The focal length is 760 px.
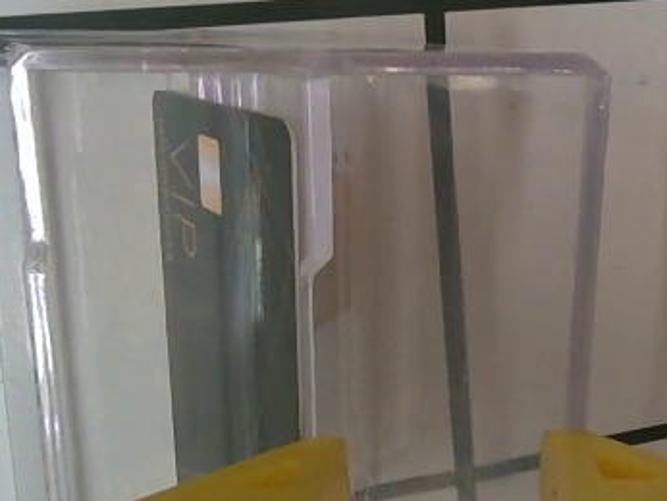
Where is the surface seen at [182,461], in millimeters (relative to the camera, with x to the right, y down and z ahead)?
(-29, 41, 156)

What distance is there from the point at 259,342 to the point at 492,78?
68mm

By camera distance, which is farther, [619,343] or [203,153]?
[619,343]

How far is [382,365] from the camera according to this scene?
6.19 inches

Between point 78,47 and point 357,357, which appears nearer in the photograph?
point 78,47

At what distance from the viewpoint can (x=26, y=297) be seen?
14.5 centimetres

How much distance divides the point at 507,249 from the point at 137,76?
0.078 m

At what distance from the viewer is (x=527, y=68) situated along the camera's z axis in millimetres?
144

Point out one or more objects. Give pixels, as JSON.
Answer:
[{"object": "clear plastic tray", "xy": [293, 64]}]

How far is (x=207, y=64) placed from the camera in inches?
5.37

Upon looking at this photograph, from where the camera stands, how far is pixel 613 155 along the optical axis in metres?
0.151

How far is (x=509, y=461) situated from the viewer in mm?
168

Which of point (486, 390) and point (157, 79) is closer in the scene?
point (157, 79)

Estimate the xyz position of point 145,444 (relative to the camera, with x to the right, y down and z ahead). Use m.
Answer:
(-0.036, 0.037, 0.155)

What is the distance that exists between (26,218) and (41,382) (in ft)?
0.102

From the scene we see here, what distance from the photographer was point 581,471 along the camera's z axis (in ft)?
0.250

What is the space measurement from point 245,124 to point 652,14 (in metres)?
0.084

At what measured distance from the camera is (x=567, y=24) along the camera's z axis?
14.3 cm
